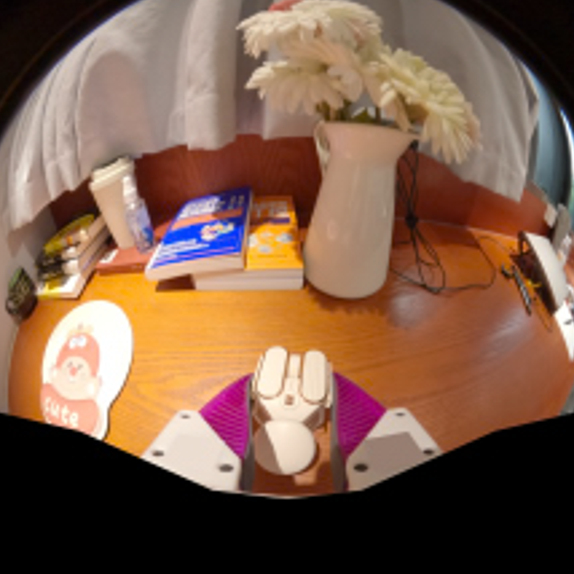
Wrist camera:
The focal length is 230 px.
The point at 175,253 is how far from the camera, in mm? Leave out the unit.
296
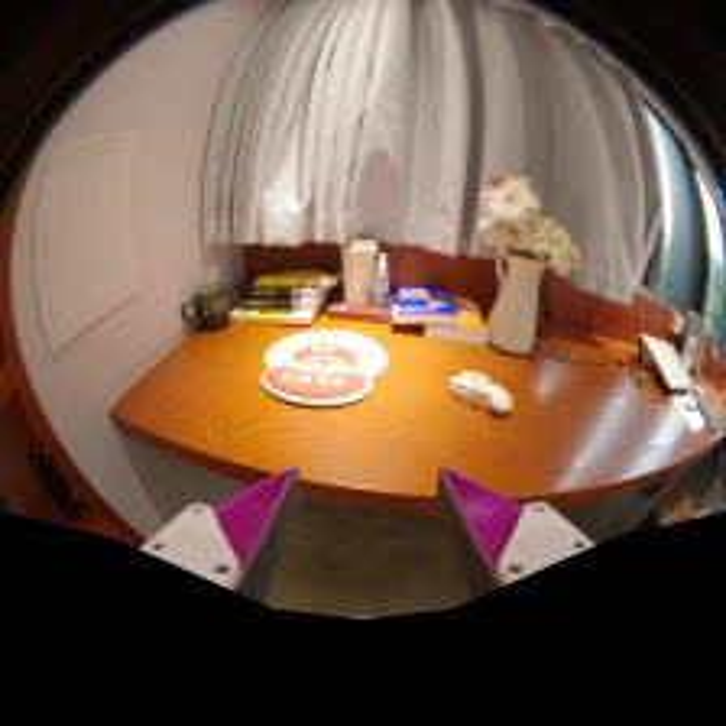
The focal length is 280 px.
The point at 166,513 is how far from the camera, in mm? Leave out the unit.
484
